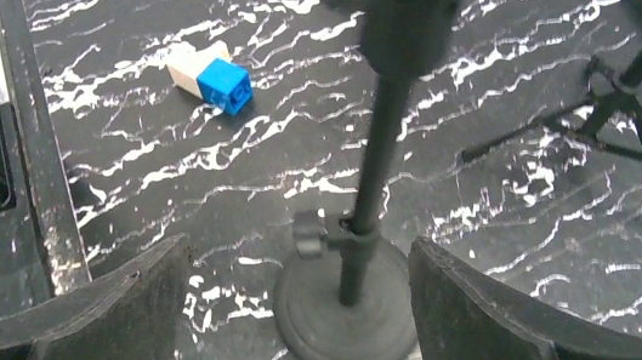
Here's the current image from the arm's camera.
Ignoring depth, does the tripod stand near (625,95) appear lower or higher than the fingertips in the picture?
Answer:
The tripod stand near (625,95) is higher in the picture.
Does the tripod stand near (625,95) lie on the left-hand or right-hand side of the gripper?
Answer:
For the tripod stand near (625,95), it's right.
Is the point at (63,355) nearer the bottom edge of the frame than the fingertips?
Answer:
Yes.
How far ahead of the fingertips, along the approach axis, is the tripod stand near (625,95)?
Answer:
That'd be 19.2 cm.
